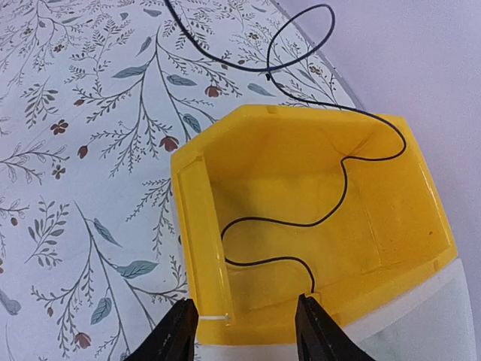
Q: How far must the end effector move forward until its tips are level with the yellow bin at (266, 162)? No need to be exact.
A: Close to 11 centimetres.
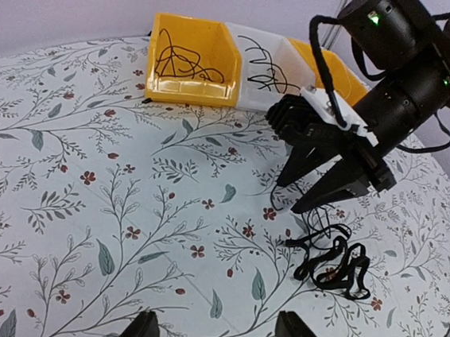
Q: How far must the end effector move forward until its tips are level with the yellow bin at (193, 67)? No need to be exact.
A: Close to 38 centimetres.
